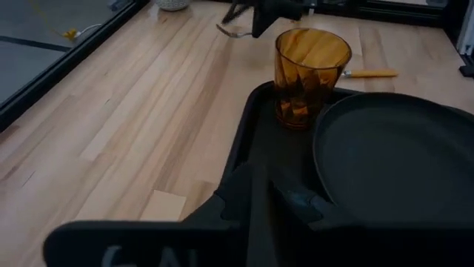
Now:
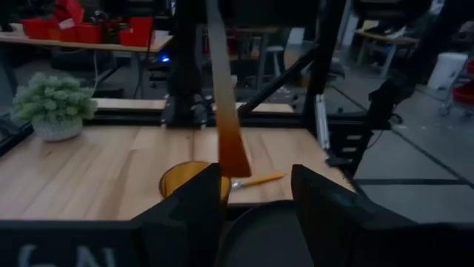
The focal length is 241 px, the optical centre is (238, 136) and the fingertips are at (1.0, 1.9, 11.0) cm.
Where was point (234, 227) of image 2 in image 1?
[329, 112]
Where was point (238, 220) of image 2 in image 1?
[335, 105]
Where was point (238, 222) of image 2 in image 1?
[334, 107]
